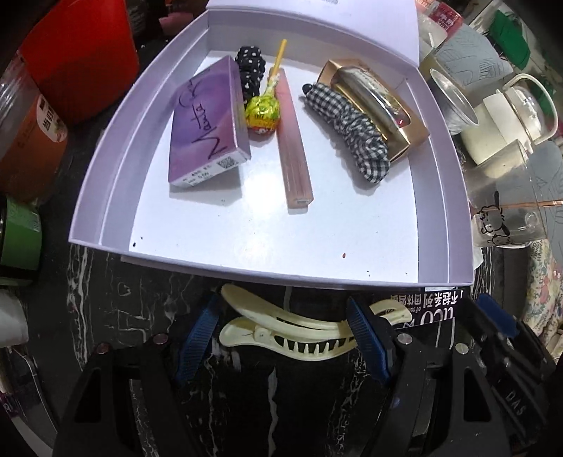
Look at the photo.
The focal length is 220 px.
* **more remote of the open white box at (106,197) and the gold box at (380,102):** the gold box
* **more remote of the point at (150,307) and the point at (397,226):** the point at (397,226)
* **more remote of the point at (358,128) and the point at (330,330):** the point at (358,128)
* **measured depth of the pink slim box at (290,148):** 0.135 m
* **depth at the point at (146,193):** 0.119 m
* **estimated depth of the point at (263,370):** 0.117 m
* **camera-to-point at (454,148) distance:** 0.117 m
